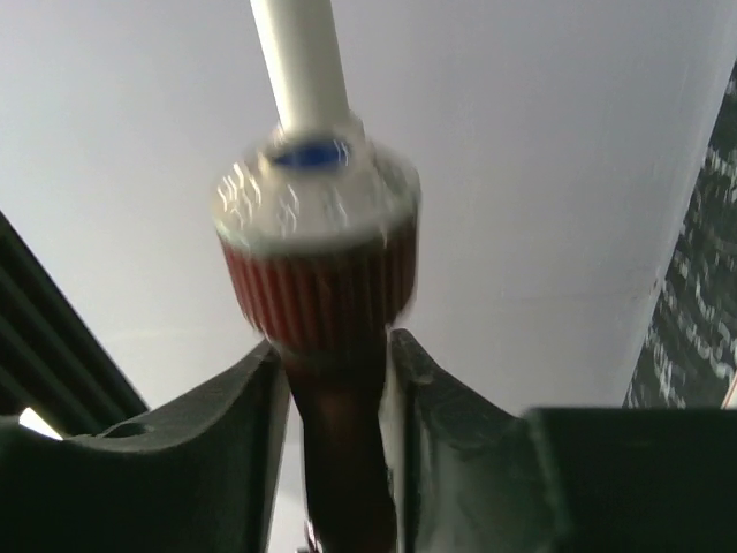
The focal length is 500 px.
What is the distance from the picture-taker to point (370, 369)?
126 millimetres

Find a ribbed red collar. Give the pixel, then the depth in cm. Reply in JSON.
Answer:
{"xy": [324, 293], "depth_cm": 11.1}

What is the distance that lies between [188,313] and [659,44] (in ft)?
2.538

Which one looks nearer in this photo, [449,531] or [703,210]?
[449,531]

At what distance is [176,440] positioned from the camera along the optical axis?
6.7cm

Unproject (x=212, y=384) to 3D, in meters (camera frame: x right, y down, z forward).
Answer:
(-0.031, 0.021, 0.098)

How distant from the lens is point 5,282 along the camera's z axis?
6.476 feet

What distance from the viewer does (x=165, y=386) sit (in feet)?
3.283

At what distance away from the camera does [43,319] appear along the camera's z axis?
218.7 cm

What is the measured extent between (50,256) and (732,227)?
0.947m

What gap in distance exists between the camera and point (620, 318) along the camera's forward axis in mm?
813

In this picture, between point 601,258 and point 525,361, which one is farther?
point 525,361

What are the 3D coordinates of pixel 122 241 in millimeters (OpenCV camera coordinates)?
(-379, -54, 763)

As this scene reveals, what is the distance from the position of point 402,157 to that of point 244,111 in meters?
0.207

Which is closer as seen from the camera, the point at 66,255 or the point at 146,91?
the point at 146,91

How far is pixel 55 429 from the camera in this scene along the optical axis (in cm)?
228.5

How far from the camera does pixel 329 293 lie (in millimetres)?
111

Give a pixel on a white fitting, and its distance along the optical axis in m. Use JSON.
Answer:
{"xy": [313, 196], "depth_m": 0.112}

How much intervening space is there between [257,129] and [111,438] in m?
0.612
